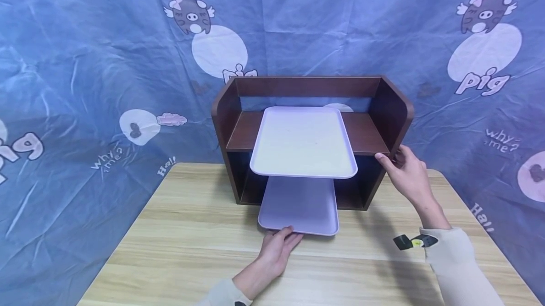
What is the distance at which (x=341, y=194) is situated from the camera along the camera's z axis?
2.221 feet

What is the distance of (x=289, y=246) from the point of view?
0.54m

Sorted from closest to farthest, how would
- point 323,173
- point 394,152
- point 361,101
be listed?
point 323,173, point 394,152, point 361,101

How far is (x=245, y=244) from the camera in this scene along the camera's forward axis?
58.2 cm

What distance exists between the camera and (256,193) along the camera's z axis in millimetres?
693

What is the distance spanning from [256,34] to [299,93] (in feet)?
0.67

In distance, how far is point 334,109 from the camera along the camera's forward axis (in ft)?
2.03

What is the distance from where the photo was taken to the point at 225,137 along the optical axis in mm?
514

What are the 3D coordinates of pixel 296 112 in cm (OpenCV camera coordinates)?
(7.1, -13.0, 61.5)

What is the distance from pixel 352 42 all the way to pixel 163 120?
591mm

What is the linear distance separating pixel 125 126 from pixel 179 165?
27.5cm

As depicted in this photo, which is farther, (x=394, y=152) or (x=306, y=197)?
(x=306, y=197)

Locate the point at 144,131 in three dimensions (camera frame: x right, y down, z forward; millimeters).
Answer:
(-402, -76, 667)

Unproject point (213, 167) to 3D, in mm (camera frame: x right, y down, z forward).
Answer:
(-235, 65, 846)

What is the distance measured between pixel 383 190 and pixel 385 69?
420 millimetres

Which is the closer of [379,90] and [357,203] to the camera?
[379,90]

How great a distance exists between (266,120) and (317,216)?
1.077ft

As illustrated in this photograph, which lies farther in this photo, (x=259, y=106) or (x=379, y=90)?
(x=259, y=106)

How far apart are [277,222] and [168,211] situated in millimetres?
349

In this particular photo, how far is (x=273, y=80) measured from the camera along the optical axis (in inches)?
22.54

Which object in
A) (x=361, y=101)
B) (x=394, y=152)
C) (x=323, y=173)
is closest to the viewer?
(x=323, y=173)

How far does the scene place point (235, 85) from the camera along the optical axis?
57.4 cm

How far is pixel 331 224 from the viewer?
565 mm
